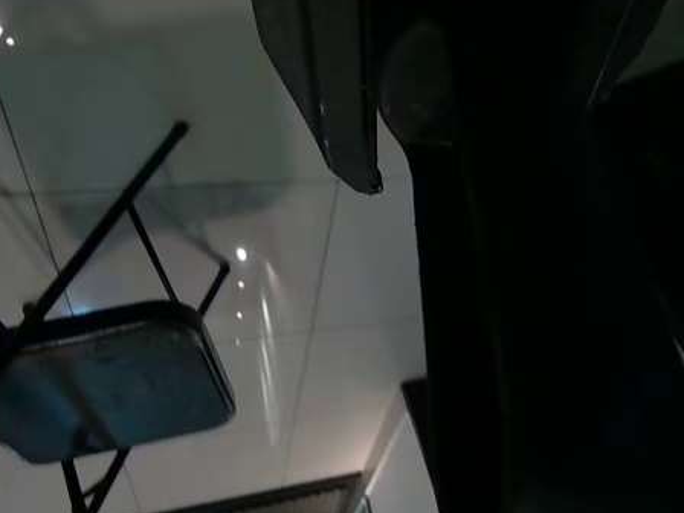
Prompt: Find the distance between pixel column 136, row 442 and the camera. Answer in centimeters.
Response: Approximately 89.0 cm.

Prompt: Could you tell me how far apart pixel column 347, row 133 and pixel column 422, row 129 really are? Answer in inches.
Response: Approximately 0.5 in.

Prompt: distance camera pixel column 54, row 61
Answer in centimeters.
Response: Approximately 80.3 cm.

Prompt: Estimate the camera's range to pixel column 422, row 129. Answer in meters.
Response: Approximately 0.070 m.

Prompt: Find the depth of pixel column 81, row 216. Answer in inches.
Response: Approximately 38.0 in.

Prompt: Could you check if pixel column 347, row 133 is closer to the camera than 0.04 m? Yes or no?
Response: No.

